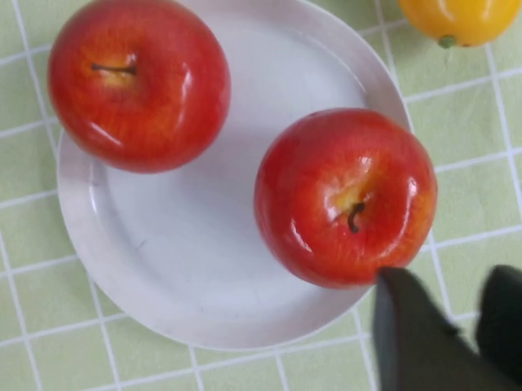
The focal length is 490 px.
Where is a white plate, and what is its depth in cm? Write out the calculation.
Pixel: (205, 269)
Edge pixels: (124, 311), (367, 44)
Size in pixels = √((367 − 124)² + (311 − 44)²) = 361 px
True size ≈ 18.7 cm
Depth = focal length × true size / size in pixels = 490 × 18.7 / 361 = 25.4 cm
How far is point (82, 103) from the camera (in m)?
0.20
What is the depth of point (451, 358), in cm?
7.4
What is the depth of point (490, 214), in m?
0.26
